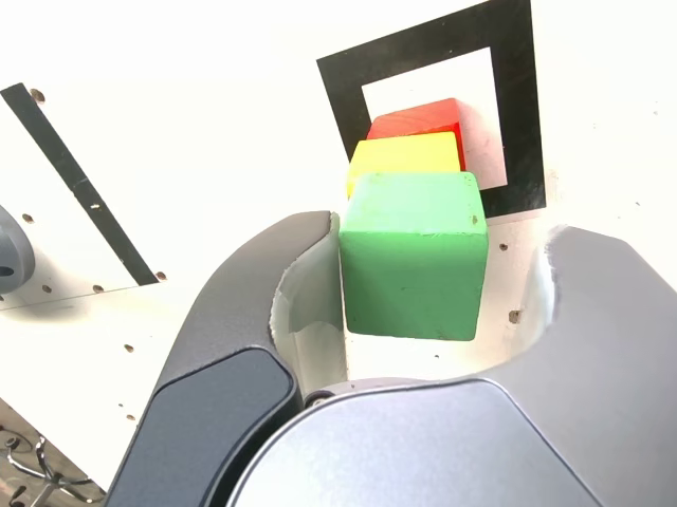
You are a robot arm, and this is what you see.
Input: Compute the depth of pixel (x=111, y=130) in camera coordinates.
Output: roughly 24.5 cm
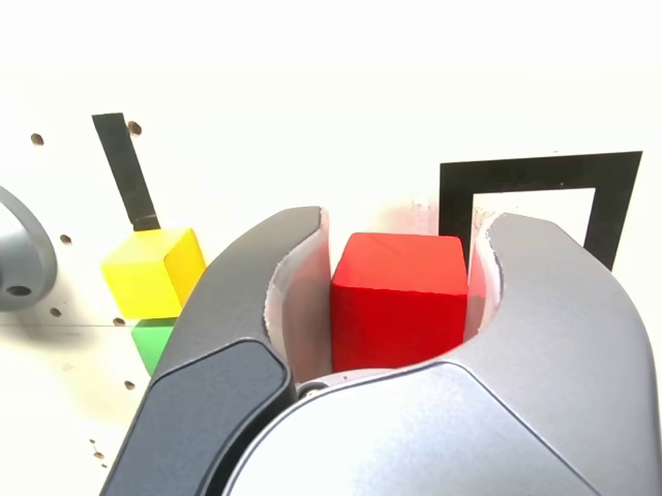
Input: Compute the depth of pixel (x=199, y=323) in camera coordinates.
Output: roughly 7.9 cm
